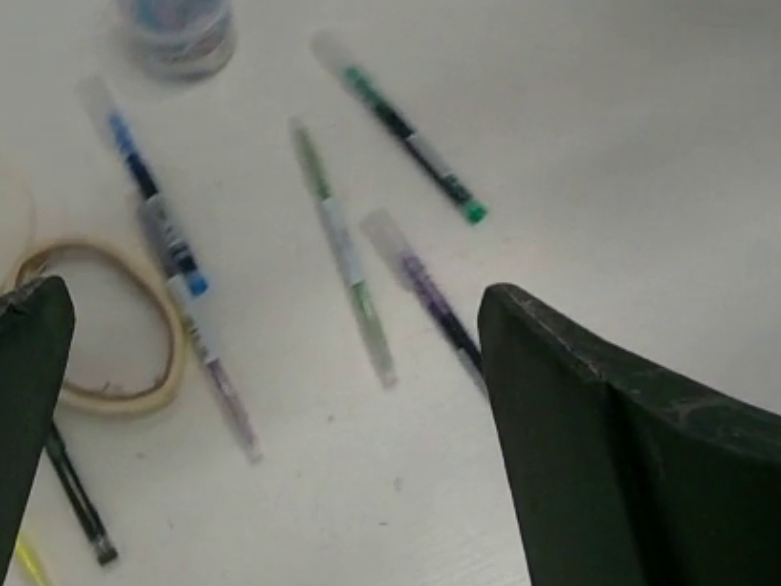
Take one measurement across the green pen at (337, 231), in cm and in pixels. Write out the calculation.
Real size ≈ 15.3 cm
Edges: (297, 120), (392, 384)
Apparent size = sqrt((392 - 297)^2 + (384 - 120)^2) = 281 px
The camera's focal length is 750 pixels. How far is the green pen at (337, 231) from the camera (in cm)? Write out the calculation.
Distance = focal length * real size / apparent size = 750 * 15.3 / 281 = 40.8 cm
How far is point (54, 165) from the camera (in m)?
0.417
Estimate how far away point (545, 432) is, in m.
0.110
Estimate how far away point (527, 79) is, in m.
0.430
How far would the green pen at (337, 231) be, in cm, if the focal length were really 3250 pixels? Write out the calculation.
Distance = focal length * real size / apparent size = 3250 * 15.3 / 281 = 177.0 cm
